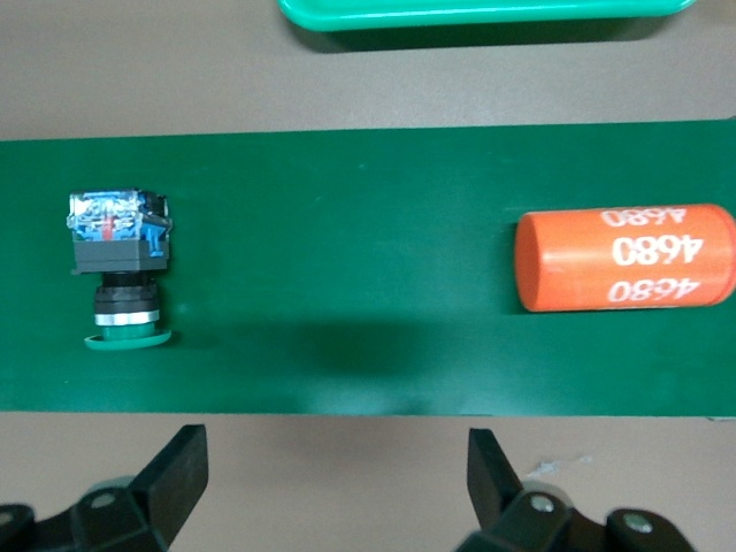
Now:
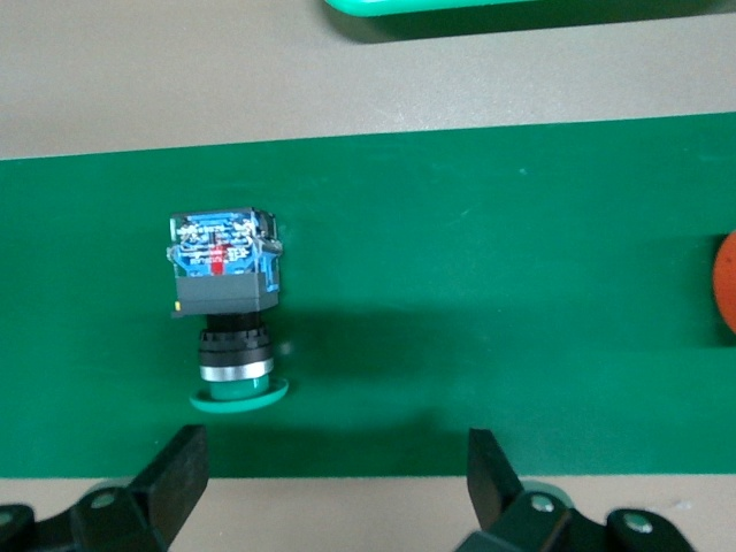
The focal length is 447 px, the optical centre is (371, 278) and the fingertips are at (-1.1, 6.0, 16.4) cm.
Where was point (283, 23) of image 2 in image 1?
[254, 33]
